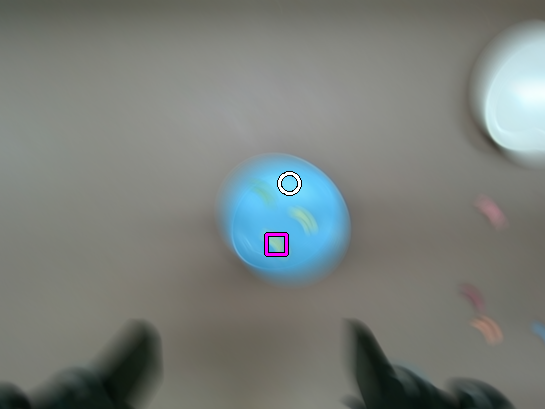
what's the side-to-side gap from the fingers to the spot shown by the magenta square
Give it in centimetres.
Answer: 1.2 cm right to line up with the spot shown by the magenta square.
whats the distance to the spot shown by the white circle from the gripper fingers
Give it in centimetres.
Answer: I'd put it at 40.4 cm.
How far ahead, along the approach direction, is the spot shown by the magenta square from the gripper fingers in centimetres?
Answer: About 40.3 cm along the axis.
